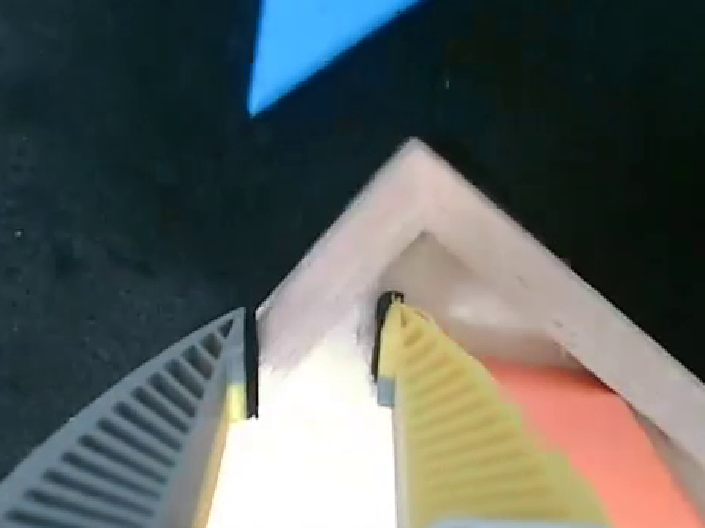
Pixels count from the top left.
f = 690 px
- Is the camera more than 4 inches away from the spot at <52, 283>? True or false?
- True.
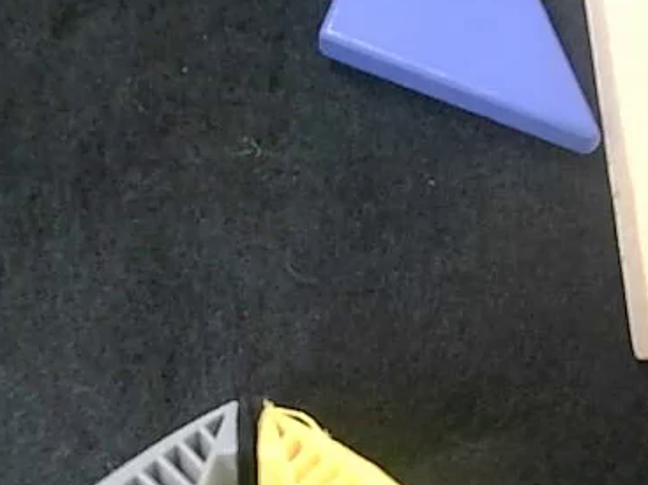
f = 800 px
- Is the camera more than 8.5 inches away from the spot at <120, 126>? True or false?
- False.
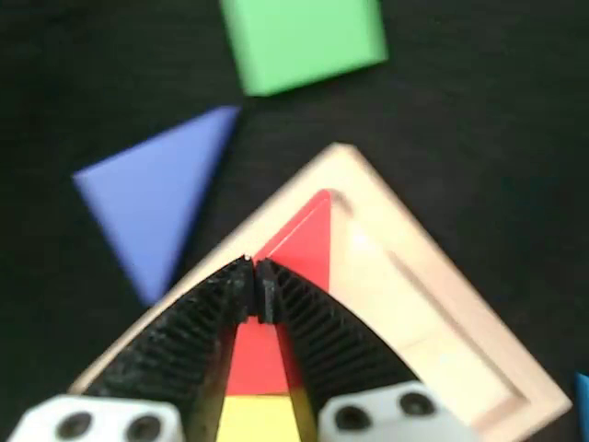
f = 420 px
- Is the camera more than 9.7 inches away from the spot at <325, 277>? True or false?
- False.
